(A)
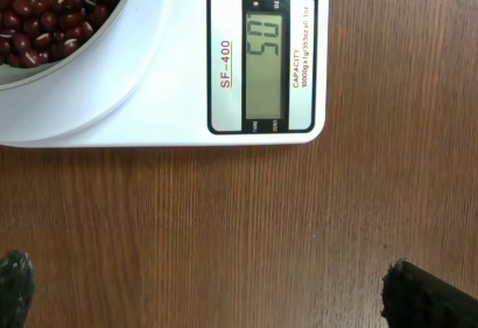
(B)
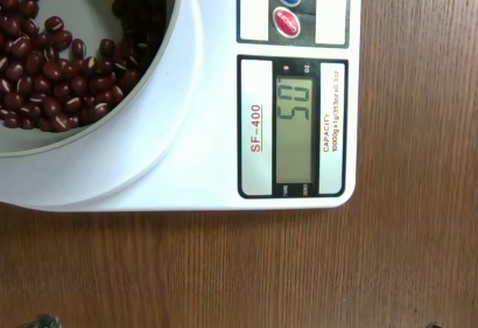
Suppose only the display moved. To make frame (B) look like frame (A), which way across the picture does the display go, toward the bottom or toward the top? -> Toward the top.
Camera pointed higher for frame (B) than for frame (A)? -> Yes.
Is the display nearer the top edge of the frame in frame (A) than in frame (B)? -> Yes.
